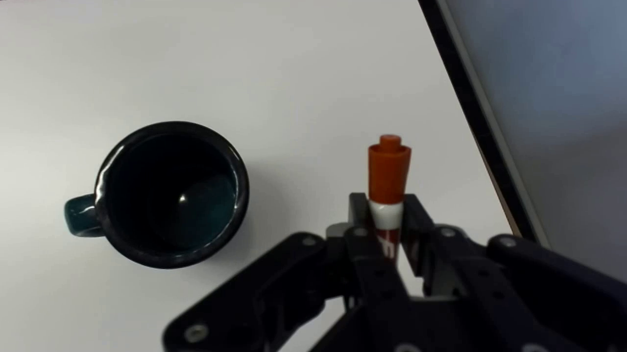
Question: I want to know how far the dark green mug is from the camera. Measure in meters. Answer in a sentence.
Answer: I'd say 0.334 m.

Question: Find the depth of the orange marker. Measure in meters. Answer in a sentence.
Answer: Its depth is about 0.148 m.

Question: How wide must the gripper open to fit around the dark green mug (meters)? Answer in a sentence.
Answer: I'd estimate 0.102 m.

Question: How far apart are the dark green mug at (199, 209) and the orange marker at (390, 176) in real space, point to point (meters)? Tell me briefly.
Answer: About 0.234 m, straight-line.

